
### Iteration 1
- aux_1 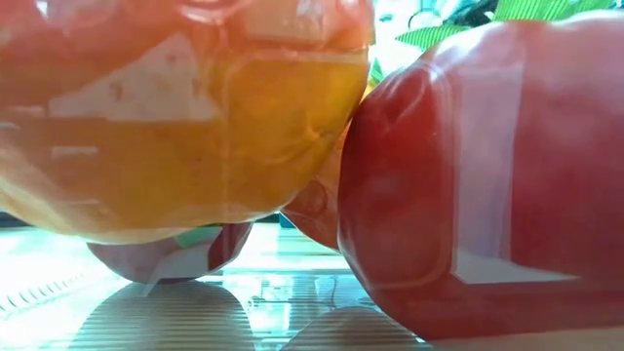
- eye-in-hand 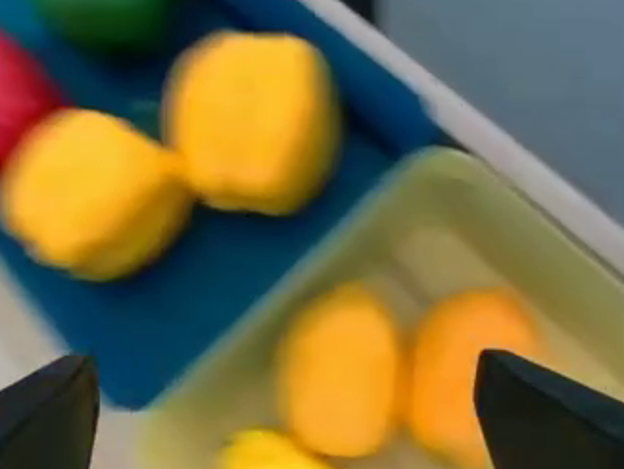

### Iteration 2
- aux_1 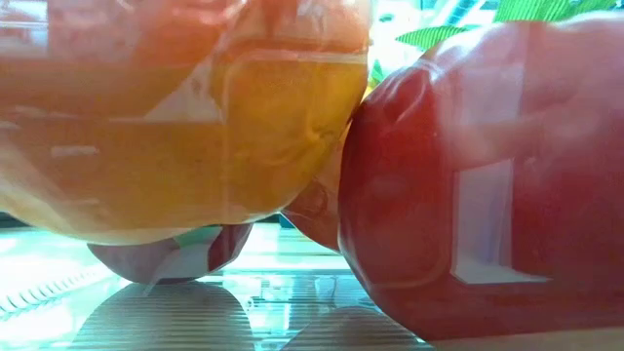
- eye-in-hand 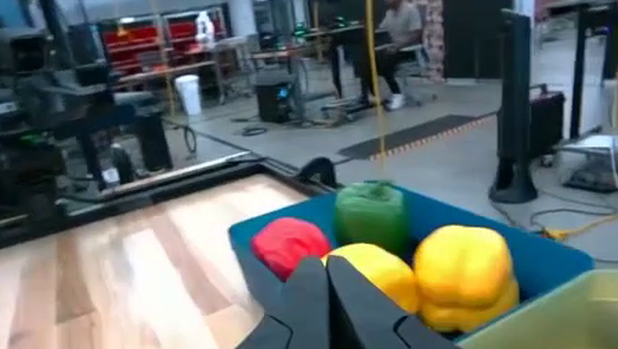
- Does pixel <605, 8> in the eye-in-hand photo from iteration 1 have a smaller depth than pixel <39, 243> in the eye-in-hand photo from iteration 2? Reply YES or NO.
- YES.
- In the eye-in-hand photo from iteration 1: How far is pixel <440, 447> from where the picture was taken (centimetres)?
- 24.8 centimeters.
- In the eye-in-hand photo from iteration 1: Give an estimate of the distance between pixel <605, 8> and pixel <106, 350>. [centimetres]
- 31.0 centimeters.
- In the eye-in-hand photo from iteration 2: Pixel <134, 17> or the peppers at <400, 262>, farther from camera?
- Pixel <134, 17>.
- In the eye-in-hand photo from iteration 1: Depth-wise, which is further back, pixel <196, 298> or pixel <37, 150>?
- Pixel <196, 298>.
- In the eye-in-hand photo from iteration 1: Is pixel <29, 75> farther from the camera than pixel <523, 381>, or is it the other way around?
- Pixel <29, 75>.
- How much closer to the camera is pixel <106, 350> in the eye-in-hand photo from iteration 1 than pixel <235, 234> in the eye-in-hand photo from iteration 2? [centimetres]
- 13.5 centimeters.
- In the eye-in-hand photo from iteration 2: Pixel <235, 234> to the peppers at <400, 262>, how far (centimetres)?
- 17.6 centimeters.
